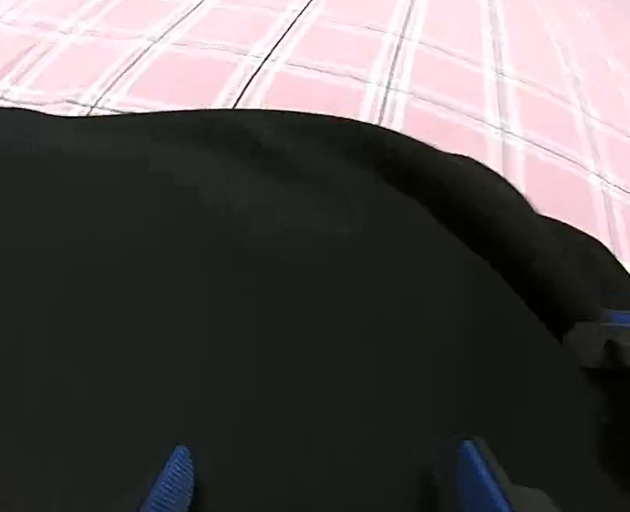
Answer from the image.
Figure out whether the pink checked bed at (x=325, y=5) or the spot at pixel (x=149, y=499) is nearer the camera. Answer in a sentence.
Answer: Between the spot at pixel (x=149, y=499) and the pink checked bed at (x=325, y=5), the one that comes first in depth is the spot at pixel (x=149, y=499).
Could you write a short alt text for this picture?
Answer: A gripper's view of a large black item lying on a patterned pink cloth.
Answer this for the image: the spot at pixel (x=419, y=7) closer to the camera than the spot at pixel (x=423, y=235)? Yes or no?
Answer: no
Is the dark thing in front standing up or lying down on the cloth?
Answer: It appears to be lying down on the cloth.
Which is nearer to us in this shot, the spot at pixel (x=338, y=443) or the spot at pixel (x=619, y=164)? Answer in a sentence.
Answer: Checking the spot at pixel (x=338, y=443) against the spot at pixel (x=619, y=164), the one with less depth is the spot at pixel (x=338, y=443).
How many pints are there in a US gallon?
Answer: There are 8 pints in a US gallon.
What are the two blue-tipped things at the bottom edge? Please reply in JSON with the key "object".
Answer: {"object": "gripper fingers"}
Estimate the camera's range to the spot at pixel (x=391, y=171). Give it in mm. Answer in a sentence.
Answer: The spot at pixel (x=391, y=171) lies at roughly 203 mm from the camera.
